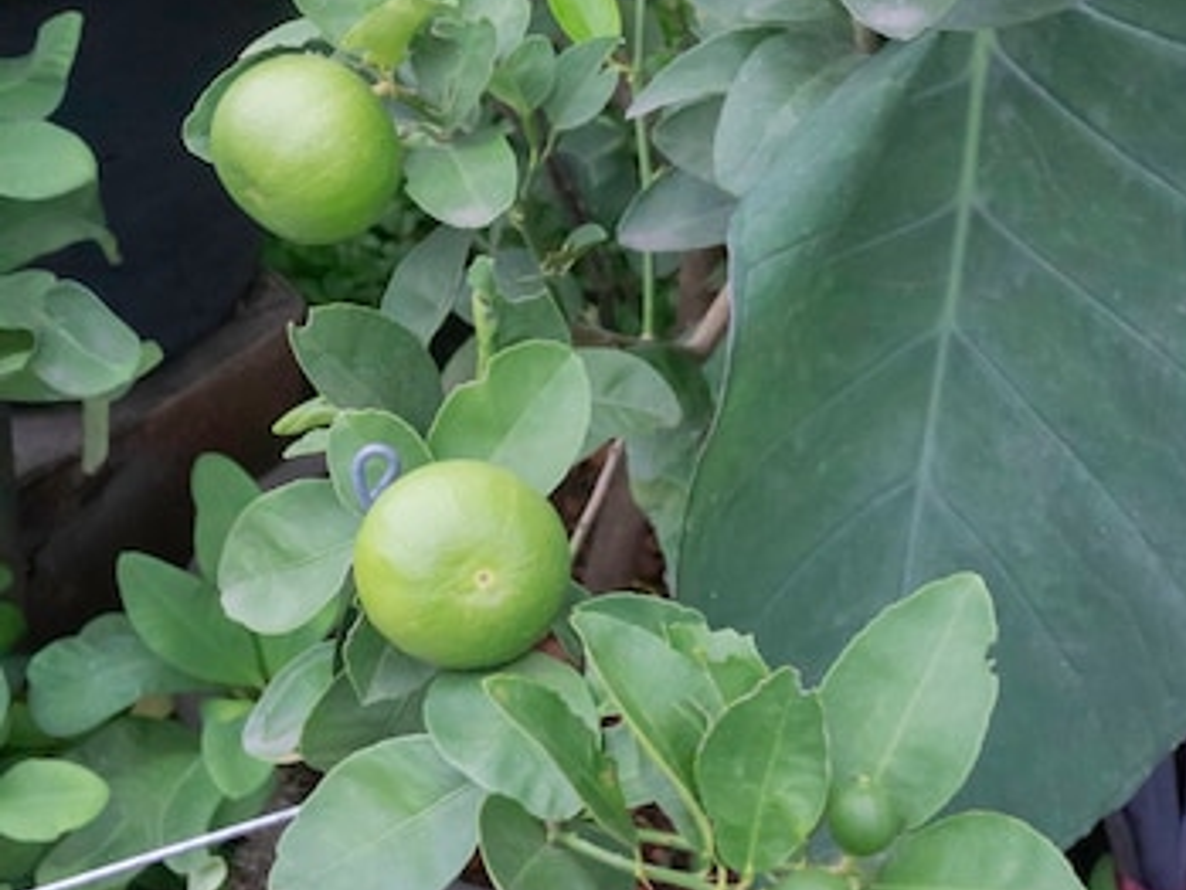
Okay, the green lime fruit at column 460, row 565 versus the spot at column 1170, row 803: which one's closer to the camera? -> green lime fruit at column 460, row 565
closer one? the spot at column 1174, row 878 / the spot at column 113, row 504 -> spot at column 1174, row 878
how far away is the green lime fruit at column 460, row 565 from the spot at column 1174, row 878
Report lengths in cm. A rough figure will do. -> 38
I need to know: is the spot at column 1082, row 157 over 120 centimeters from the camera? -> nope
